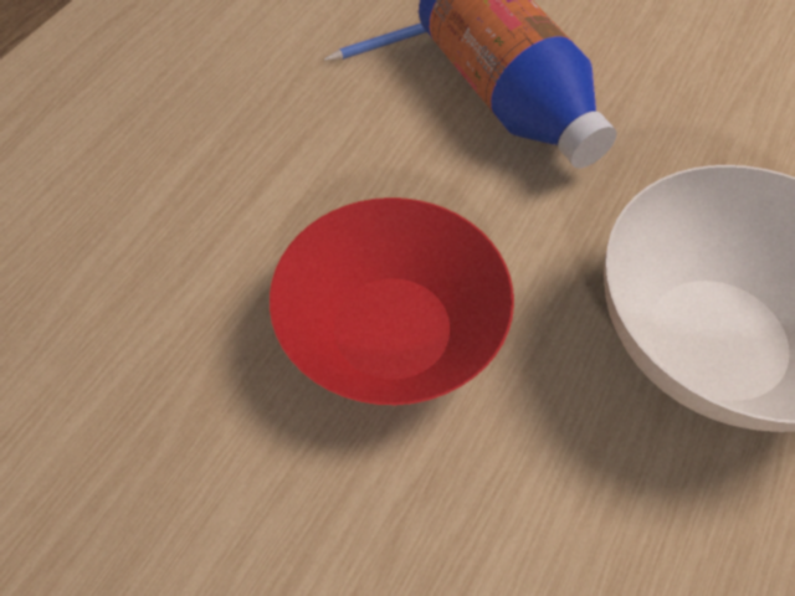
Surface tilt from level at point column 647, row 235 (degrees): 57
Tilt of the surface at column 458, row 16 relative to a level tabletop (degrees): 52
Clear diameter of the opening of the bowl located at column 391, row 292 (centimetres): 11.6
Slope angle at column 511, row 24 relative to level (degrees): 15
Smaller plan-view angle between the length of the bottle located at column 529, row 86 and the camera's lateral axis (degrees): 62
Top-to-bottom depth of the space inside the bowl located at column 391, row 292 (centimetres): 3.4
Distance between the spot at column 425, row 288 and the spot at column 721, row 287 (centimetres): 15.8
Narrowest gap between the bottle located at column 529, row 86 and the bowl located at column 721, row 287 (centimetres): 5.2
